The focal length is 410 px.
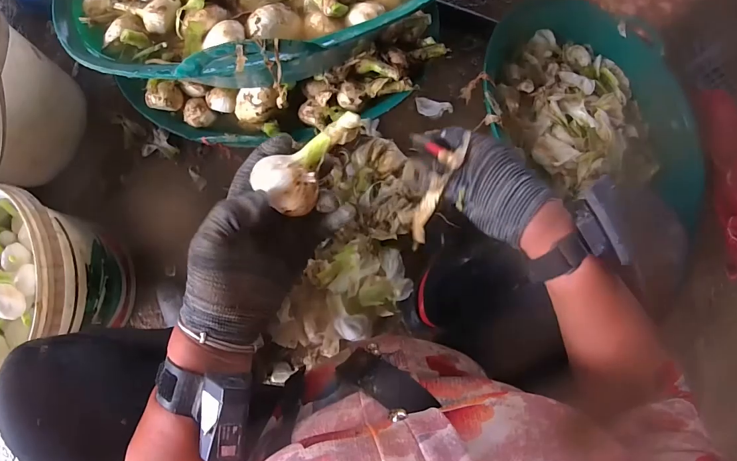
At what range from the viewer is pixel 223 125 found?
1.883 ft

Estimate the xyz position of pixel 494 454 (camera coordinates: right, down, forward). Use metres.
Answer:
(0.077, 0.126, 0.202)

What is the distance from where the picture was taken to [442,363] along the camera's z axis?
0.367 m

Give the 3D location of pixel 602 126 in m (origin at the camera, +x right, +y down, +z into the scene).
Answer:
(0.435, -0.201, 0.650)

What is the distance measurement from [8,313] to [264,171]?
1.411ft

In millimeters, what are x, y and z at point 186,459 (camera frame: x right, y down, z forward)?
(-131, 168, 243)

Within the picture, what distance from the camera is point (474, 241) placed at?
0.613 metres

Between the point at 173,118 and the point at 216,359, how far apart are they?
0.435 m

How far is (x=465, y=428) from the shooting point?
0.225 m

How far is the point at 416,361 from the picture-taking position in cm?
36.1

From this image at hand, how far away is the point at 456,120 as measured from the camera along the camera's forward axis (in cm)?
77.5

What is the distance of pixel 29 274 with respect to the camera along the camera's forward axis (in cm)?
42.0

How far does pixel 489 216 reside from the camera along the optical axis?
326 millimetres

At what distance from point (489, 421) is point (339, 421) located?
0.396 feet

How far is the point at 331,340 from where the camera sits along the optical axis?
26.44 inches
